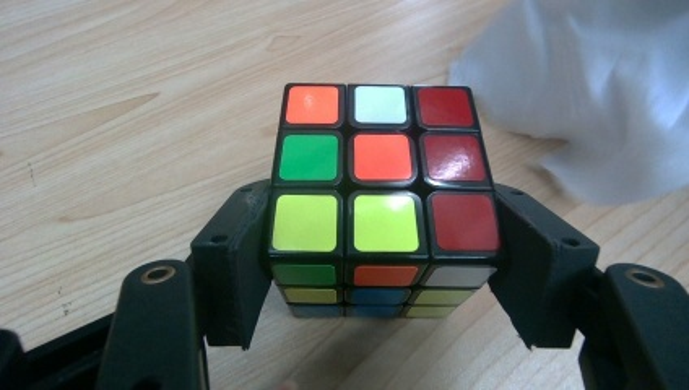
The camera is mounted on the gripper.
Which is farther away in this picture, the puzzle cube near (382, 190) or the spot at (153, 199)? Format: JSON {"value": "spot at (153, 199)"}
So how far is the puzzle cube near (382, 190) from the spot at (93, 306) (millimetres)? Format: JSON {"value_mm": 117}
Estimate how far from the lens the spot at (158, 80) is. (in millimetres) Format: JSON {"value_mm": 185}
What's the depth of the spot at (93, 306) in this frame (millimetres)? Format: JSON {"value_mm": 126}
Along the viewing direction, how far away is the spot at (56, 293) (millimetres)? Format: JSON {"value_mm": 128}
